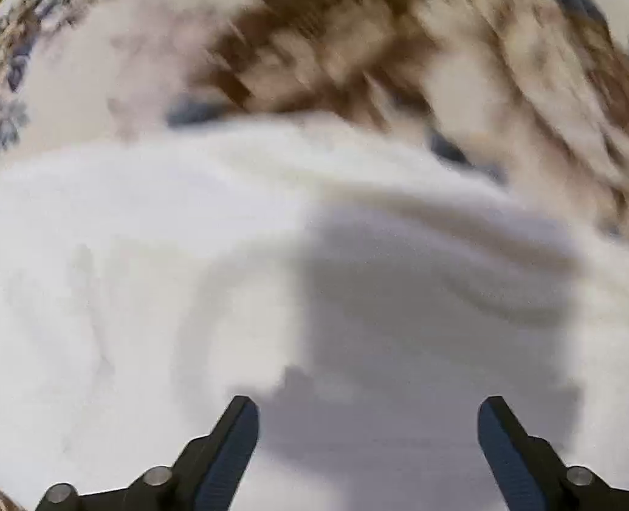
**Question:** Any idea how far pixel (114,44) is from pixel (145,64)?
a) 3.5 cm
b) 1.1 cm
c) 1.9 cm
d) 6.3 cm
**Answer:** d

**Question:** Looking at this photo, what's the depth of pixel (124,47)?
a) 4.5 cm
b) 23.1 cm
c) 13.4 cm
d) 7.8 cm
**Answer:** b

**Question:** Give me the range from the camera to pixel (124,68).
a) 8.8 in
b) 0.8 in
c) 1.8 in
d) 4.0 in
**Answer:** a

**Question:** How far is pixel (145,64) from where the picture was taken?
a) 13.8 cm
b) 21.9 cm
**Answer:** b

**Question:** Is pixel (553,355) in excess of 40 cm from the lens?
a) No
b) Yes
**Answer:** a

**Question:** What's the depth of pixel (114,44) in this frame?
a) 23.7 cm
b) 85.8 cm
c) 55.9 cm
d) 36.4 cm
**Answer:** a

